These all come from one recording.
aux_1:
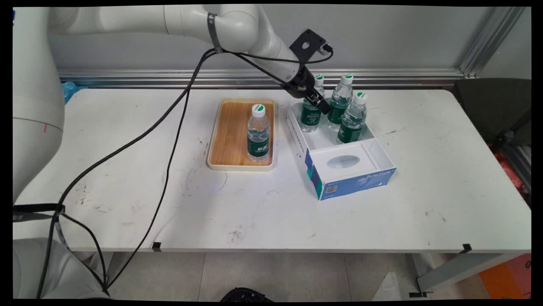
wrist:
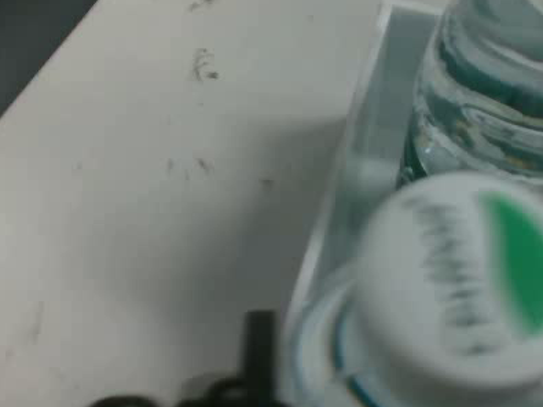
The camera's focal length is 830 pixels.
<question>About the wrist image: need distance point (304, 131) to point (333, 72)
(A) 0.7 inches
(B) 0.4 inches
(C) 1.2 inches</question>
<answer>C</answer>
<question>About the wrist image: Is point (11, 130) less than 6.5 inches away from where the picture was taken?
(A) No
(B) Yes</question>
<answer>A</answer>
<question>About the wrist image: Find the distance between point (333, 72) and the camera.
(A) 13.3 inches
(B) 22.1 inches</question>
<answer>A</answer>
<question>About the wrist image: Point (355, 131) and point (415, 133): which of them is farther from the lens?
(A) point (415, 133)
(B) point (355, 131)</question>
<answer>B</answer>
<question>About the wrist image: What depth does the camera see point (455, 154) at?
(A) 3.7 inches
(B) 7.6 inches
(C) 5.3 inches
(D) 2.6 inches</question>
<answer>B</answer>
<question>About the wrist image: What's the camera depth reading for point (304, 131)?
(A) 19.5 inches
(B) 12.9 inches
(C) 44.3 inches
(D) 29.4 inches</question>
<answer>B</answer>
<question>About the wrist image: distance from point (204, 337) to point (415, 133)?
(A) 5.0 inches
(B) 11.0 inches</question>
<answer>A</answer>
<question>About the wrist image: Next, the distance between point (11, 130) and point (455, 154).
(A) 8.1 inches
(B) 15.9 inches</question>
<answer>A</answer>
